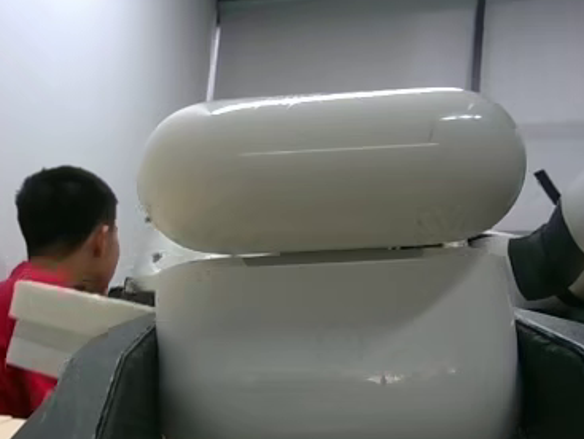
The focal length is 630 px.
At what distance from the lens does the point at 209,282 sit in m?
0.088

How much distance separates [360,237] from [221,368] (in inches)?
1.01

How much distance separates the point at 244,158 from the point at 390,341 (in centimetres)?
3.1

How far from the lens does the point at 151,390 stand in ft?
0.276

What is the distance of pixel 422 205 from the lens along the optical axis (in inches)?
3.26

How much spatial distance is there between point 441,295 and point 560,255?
0.899 ft

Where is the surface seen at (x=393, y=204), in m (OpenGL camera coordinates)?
(0.013, 0.002, -0.082)

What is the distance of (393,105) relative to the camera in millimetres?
83

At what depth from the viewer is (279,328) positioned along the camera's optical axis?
0.085 meters

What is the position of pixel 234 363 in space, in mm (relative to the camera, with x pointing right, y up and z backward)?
(-8, -20, -83)

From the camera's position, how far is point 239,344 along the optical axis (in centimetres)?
8.4

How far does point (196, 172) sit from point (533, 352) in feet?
0.169

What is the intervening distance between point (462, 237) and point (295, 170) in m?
0.025

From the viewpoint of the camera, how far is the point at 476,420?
80 mm

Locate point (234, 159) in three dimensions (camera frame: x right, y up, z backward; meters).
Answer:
(-0.008, 0.007, -0.082)

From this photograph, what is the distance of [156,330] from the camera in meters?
0.090

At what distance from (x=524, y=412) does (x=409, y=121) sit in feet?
0.141

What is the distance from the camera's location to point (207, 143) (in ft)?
0.271
